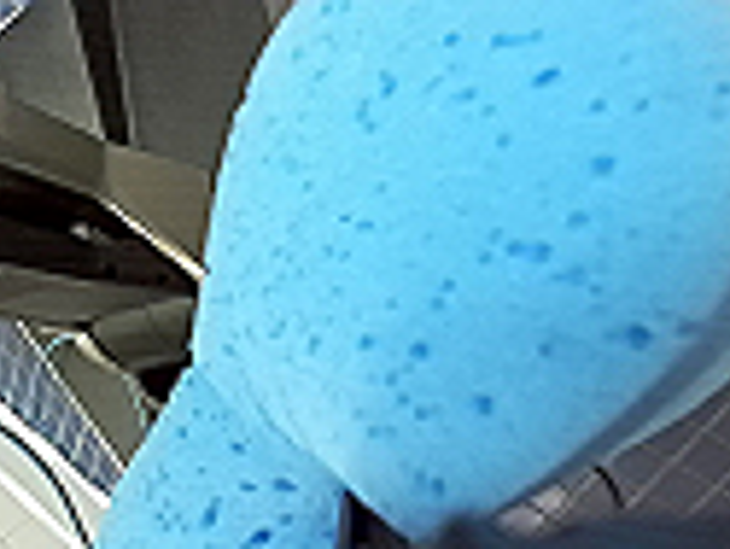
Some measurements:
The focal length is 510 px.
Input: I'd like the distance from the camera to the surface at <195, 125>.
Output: Roughly 0.429m
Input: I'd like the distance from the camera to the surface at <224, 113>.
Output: Roughly 0.415m
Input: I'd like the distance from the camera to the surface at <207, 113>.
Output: Roughly 0.423m
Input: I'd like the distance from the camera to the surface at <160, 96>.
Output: Roughly 0.444m
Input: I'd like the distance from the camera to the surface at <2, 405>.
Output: Roughly 1.041m
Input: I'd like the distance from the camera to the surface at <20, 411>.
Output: Roughly 1.032m
